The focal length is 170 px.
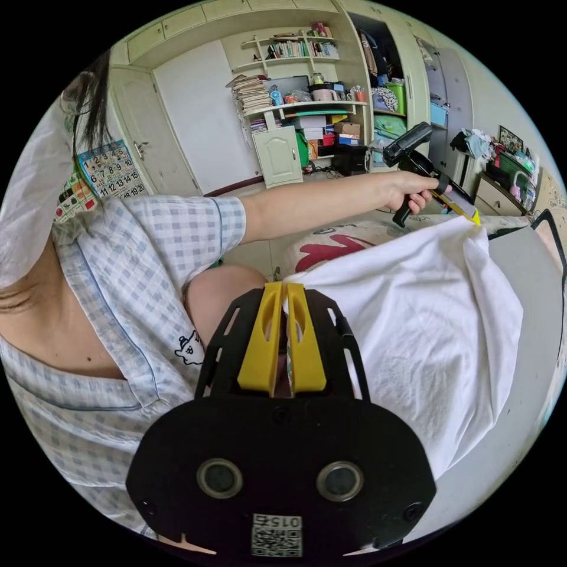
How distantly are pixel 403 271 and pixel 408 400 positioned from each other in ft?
0.569

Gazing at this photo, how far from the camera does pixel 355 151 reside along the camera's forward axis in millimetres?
1377

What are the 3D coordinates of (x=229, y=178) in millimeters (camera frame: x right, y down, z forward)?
(-833, -1642, 2091)

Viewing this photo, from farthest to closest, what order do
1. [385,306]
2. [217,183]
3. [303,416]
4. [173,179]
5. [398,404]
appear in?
[217,183], [173,179], [385,306], [398,404], [303,416]

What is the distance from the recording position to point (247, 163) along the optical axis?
6.386ft

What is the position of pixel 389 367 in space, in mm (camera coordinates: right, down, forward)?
(122, 91, 160)

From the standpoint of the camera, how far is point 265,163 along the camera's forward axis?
1534 mm

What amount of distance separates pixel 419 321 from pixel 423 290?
0.047 metres

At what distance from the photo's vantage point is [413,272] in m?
0.210

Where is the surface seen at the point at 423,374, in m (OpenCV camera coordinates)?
(0.161, 0.100, 0.139)

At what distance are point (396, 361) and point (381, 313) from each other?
61 millimetres

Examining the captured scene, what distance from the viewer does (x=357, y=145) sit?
135.5cm

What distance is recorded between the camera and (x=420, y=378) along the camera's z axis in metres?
0.138

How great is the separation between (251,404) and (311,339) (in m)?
0.040

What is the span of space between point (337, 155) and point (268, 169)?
97.1 cm

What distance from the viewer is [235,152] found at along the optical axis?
1790 millimetres

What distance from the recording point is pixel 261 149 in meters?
1.399

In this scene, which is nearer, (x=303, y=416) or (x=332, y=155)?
(x=303, y=416)

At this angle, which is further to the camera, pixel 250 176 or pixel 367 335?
pixel 250 176

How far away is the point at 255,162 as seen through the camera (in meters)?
1.948

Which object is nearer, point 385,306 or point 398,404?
point 398,404

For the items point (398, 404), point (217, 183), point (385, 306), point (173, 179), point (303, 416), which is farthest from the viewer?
point (217, 183)

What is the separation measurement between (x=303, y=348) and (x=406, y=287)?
8.01 inches
